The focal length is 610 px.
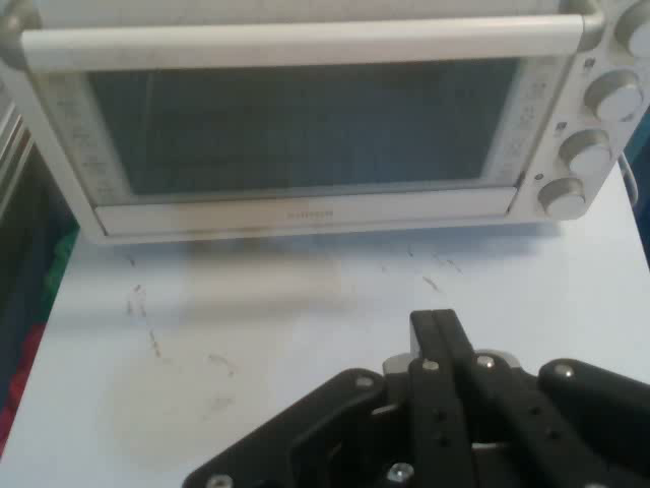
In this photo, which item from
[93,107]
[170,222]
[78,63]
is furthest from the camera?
[170,222]

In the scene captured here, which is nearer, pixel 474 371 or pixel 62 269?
pixel 474 371

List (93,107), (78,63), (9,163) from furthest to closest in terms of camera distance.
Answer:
(9,163) → (93,107) → (78,63)

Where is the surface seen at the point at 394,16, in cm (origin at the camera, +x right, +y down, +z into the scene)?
(4.6, -15.1, 41.1)

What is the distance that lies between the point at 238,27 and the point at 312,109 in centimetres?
11.5

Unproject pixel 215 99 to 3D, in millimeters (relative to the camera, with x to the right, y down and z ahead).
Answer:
(-81, -107, 456)

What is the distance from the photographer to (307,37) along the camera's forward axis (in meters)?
0.368

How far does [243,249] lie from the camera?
2.067 feet

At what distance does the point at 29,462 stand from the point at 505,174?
1.550ft

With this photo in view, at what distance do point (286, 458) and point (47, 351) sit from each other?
520mm

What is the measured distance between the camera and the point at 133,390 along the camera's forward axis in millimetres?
541

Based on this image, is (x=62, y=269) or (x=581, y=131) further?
(x=62, y=269)

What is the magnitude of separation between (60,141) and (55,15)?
0.119 m

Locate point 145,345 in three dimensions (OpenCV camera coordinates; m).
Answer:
(-0.165, 0.094, 0.568)

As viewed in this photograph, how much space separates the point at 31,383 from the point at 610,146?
0.542 meters

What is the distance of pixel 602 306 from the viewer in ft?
1.967

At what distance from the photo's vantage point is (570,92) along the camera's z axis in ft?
1.556

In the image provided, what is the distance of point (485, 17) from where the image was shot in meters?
0.380

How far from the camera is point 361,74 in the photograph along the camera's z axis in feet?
1.456

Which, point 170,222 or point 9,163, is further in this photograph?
point 9,163

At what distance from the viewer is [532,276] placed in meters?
0.619

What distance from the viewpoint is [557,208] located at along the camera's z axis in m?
0.583

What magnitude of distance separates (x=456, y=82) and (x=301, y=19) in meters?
0.129
